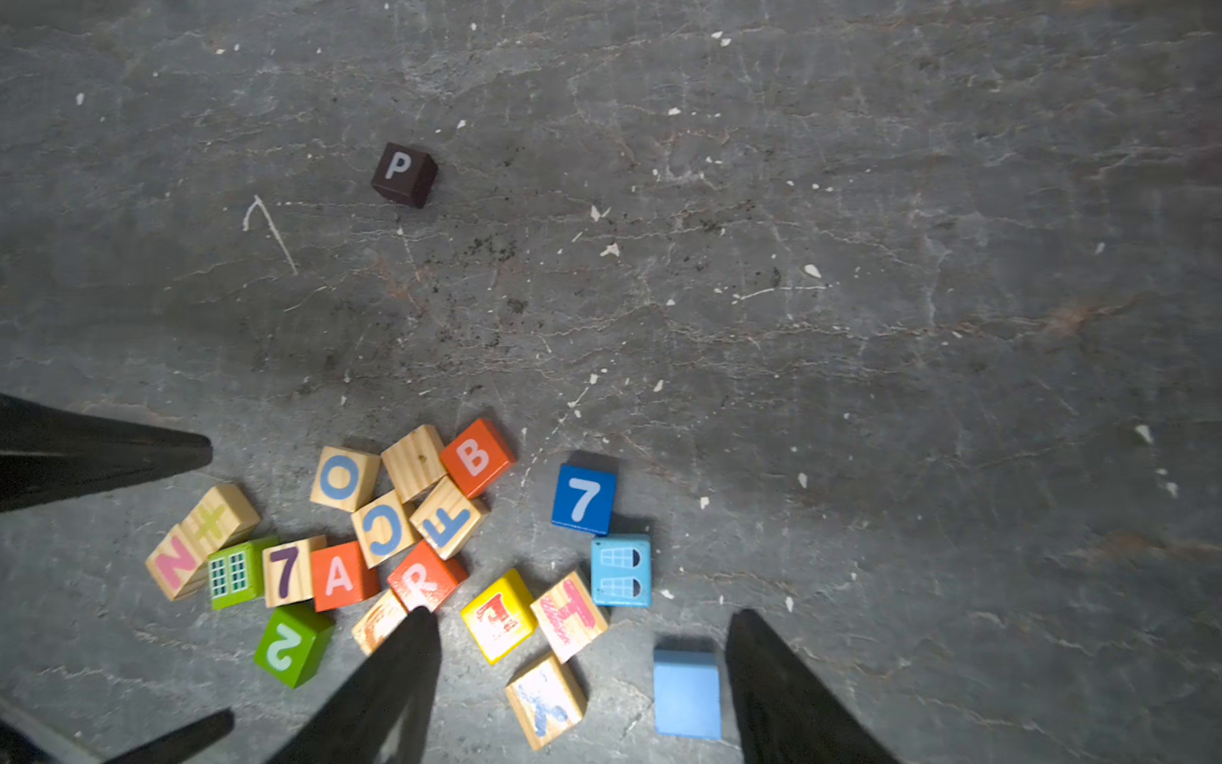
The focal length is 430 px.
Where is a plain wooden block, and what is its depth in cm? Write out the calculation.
Position in the image: (345, 479)
Edges: (317, 472), (374, 486)
Apparent size = √((374 - 317)² + (486 - 472)²) = 59 px
True size ≈ 3.3 cm
Depth = focal length · true size / apparent size = 430 · 3.3 / 59 = 24.1 cm
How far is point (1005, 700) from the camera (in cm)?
19.2
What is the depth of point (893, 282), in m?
0.226
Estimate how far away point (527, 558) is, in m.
0.233
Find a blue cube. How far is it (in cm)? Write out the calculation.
Position in the image: (685, 675)
Edges: (654, 694), (719, 694)
Apparent size = 719 - 654 = 65 px
True size ≈ 3.0 cm
Depth = focal length · true size / apparent size = 430 · 3.0 / 65 = 19.8 cm
